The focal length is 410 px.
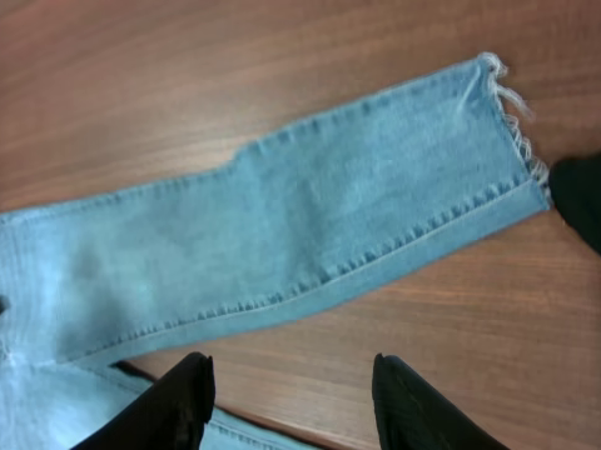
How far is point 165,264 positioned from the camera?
0.45 m

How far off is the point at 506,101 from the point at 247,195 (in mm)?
236

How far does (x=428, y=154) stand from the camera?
32.3 cm

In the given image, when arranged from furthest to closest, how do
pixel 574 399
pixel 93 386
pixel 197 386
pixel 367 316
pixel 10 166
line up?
1. pixel 10 166
2. pixel 93 386
3. pixel 367 316
4. pixel 574 399
5. pixel 197 386

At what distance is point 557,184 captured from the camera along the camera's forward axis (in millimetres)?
270

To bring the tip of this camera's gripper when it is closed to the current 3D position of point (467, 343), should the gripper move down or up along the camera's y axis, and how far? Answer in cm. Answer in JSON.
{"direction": "down", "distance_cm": 5.7}

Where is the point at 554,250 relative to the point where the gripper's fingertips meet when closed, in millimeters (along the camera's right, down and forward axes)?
(180, -16, 192)

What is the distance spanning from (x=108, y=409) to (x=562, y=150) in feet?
1.84

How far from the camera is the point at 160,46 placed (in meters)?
0.45

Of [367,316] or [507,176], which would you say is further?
[367,316]

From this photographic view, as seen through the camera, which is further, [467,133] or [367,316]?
[367,316]

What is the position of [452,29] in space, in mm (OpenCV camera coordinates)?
(117, -150, 311)

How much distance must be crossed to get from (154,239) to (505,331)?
0.36m

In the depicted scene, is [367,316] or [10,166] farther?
[10,166]

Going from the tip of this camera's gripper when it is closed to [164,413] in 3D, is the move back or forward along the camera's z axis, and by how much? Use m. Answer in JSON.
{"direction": "back", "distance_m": 0.031}

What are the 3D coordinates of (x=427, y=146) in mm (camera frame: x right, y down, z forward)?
(101, -62, 323)

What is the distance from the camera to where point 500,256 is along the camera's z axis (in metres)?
0.30

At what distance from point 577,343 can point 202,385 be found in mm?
291

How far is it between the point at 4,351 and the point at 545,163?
2.448 feet

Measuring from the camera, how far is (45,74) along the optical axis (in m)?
0.54

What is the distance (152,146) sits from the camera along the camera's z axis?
458 mm

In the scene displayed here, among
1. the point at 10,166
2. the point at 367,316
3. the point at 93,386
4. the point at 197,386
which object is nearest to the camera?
the point at 197,386

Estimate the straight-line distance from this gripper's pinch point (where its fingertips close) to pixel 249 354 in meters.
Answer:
0.33

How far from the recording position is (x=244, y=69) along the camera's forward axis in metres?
0.40

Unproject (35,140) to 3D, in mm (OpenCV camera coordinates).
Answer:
(-372, -119, 559)

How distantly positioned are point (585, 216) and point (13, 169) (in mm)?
694

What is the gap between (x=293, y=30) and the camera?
372 millimetres
